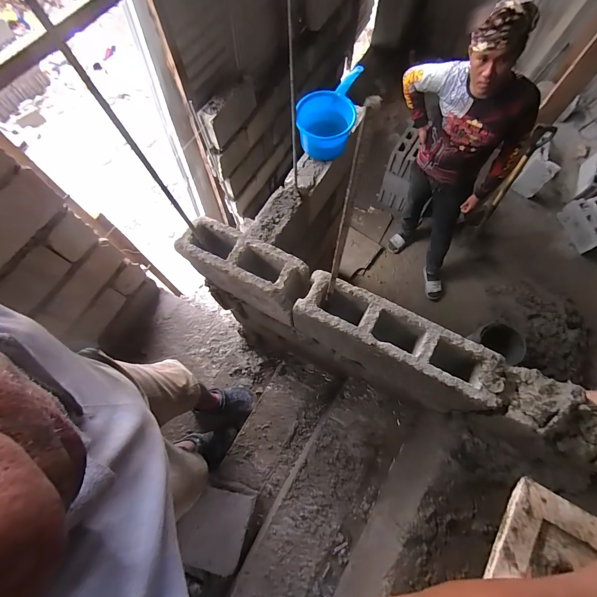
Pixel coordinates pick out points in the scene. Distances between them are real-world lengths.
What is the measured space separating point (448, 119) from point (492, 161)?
1.121 feet

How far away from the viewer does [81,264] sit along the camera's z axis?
4.537 ft

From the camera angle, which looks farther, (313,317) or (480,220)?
(480,220)

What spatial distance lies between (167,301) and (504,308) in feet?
7.949

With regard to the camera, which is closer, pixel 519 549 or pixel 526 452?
pixel 519 549

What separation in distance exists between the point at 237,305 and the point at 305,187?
0.411 m

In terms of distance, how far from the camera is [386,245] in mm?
2688

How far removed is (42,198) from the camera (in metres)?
1.082

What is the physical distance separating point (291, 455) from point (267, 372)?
1.222 feet

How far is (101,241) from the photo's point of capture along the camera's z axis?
1.408m

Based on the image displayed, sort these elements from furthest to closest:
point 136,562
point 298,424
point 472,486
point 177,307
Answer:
point 177,307, point 298,424, point 472,486, point 136,562

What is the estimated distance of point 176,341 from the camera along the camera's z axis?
1.891 meters

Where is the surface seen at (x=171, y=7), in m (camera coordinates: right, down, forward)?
(-0.521, -1.192, 1.289)

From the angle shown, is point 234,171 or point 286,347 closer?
point 286,347

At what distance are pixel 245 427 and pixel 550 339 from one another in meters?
2.233

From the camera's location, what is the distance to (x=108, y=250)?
1485 mm

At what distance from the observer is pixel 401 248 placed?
8.713ft

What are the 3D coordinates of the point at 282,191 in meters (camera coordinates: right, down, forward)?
(-0.050, -0.327, 0.961)

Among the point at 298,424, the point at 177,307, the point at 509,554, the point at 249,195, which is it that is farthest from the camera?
the point at 249,195

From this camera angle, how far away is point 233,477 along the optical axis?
1.077 m

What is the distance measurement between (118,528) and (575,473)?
2.654ft

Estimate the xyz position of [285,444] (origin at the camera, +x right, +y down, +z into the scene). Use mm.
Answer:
(-45, 514, 1105)

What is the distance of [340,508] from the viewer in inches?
33.89
